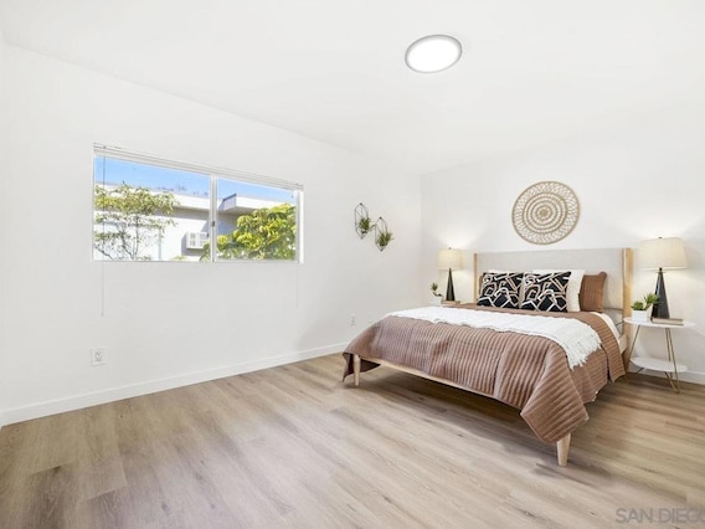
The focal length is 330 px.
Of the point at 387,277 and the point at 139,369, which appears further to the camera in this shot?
the point at 387,277

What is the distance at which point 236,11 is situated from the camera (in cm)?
188

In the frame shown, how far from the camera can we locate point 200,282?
2.90 meters

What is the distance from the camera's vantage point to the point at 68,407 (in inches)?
91.7

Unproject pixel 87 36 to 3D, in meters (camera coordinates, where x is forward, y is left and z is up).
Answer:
(2.12, 1.64, 1.42)

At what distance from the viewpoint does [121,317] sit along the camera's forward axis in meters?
2.53

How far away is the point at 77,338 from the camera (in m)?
2.37

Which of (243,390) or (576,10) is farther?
(243,390)

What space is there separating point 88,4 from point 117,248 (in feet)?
5.02

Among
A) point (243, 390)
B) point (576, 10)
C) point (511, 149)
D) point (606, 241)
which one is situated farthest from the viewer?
point (511, 149)

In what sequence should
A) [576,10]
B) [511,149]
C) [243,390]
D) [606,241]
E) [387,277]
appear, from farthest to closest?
[387,277]
[511,149]
[606,241]
[243,390]
[576,10]

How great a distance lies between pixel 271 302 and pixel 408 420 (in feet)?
5.86

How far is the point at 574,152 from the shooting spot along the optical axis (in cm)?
335

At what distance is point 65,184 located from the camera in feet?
7.73

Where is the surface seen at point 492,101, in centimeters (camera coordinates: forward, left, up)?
(270, -118, 137)

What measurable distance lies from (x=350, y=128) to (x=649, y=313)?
3274 mm

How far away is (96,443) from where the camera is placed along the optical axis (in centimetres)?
191

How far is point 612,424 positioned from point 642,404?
1.80 ft

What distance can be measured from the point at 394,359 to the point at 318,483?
1.15 m

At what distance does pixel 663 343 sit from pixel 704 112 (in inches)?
78.9

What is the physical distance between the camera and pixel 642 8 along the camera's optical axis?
67.3 inches

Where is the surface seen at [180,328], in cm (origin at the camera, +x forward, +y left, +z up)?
(279, 141, -53)

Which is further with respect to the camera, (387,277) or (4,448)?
(387,277)
